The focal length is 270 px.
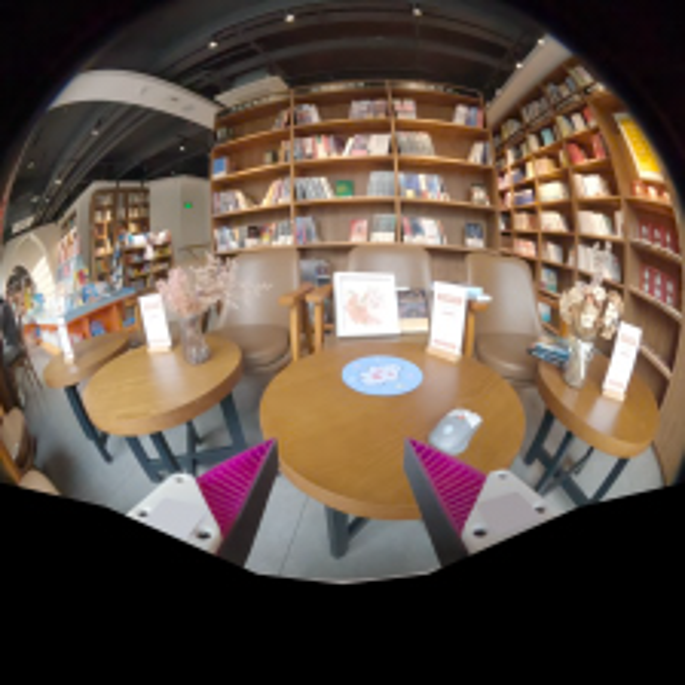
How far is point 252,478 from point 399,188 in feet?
7.354

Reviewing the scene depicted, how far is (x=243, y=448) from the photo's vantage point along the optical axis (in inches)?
35.91

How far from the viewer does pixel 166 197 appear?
4.622 m

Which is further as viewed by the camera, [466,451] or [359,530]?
[359,530]

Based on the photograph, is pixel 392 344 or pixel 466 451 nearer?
pixel 466 451

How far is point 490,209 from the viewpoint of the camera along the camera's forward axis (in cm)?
182.2

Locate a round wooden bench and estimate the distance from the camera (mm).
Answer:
(307, 444), 435 mm

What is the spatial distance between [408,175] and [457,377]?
1845 millimetres

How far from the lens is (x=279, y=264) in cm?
142.6

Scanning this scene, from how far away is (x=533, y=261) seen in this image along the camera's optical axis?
2.881m

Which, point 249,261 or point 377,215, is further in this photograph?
point 377,215

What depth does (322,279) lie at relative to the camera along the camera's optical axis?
2269mm

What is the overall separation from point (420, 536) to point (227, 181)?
9.643 feet

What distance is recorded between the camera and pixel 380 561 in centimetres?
60.7

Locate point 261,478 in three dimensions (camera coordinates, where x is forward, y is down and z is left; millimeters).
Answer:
(113, 66, 39)

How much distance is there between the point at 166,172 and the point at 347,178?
508.9 cm

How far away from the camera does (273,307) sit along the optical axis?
1426mm

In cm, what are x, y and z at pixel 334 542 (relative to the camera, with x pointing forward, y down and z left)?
(57.9, 55.2, 2.1)
